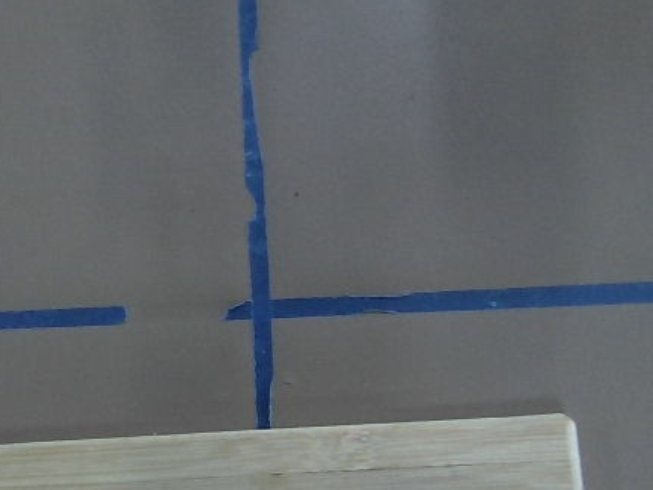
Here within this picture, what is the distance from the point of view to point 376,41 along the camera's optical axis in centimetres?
35.7

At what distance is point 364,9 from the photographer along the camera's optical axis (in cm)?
35.9

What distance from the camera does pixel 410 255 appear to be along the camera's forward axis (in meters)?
0.349

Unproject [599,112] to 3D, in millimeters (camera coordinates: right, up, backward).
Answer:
(129, 63, -346)

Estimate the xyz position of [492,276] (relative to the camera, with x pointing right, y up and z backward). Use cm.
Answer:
(8.0, -1.6, -34.5)

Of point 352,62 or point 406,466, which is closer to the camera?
point 406,466

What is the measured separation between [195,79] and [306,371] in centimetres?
16.2

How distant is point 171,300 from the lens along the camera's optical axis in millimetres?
357

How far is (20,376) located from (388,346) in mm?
197

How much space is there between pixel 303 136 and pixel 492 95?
9.3 centimetres

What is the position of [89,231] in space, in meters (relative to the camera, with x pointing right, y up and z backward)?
(-0.126, 0.007, -0.363)

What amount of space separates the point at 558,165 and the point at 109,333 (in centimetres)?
24.1

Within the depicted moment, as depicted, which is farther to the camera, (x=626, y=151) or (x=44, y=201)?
(x=44, y=201)

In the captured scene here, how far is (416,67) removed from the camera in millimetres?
355

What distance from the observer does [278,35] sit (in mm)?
361

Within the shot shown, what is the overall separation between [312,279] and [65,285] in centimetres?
13.3

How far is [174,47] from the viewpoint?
36.5 cm

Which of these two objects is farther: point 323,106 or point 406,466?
point 323,106

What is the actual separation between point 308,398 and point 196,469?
0.065m

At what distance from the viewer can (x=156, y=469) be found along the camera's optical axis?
33.5 cm

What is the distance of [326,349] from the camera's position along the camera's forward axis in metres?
0.349
